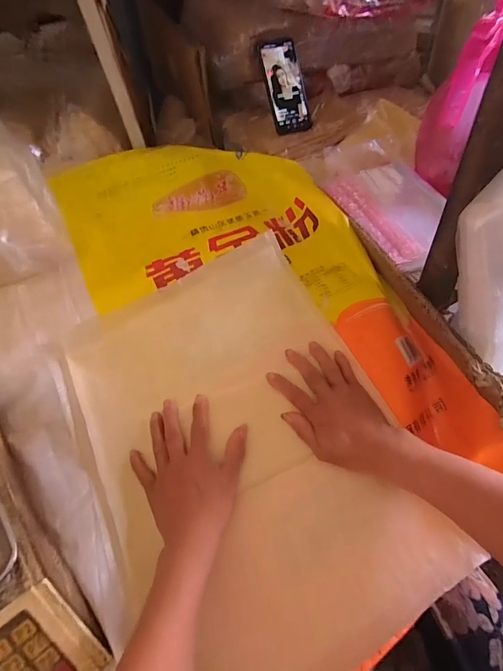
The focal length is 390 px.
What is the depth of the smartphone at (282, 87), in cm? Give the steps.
Edge pixels: (275, 40), (296, 133)
Actual size across the line of sight ≈ 17.6 cm
Size in the image = sqrt((296 - 275)^2 + (133 - 40)^2) = 95 px
Depth = focal length * actual size / size in the image = 390 * 17.6 / 95 = 72.3 cm
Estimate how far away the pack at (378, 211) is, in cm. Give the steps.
Edge pixels: (333, 179), (421, 269)
Actual size across the line of sight ≈ 19.3 cm
Size in the image = sqrt((421 - 333)^2 + (269 - 179)^2) = 126 px
Depth = focal length * actual size / size in the image = 390 * 19.3 / 126 = 59.7 cm
